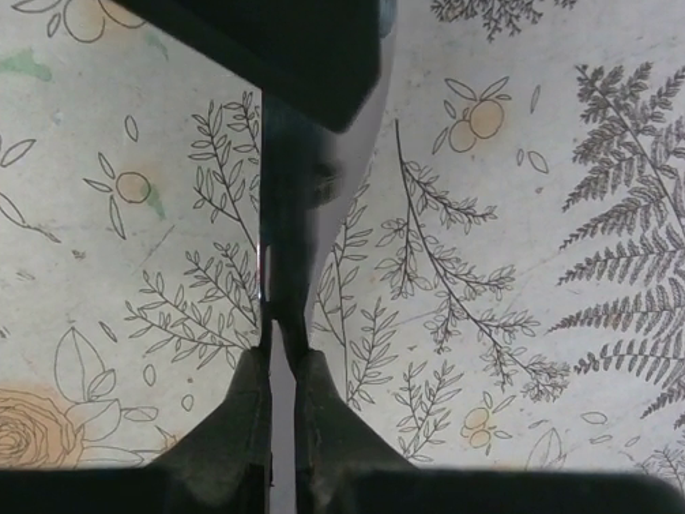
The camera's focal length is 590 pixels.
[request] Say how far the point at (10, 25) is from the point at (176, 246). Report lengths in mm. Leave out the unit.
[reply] 62
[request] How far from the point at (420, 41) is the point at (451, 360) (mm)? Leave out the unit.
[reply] 100
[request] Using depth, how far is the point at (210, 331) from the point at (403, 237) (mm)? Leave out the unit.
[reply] 62
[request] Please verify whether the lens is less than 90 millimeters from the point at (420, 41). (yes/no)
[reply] No
